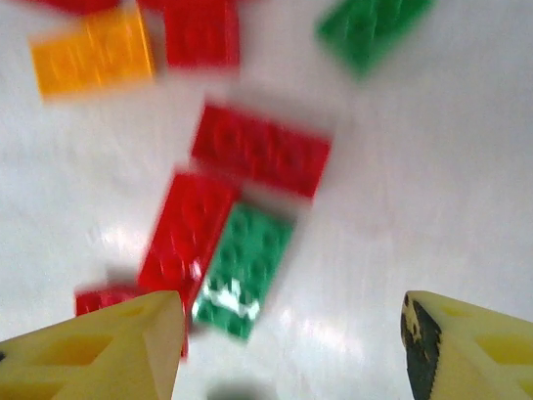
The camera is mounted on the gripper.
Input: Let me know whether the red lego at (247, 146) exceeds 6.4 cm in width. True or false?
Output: False.
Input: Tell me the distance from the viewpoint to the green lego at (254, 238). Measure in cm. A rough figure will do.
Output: Approximately 19 cm.
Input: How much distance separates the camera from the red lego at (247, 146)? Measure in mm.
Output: Its depth is about 183 mm.
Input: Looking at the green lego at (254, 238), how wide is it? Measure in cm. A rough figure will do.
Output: Maybe 3 cm.
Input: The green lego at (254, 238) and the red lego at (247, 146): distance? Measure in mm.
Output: approx 46 mm
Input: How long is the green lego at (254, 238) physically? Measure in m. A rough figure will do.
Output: It's about 0.06 m long.
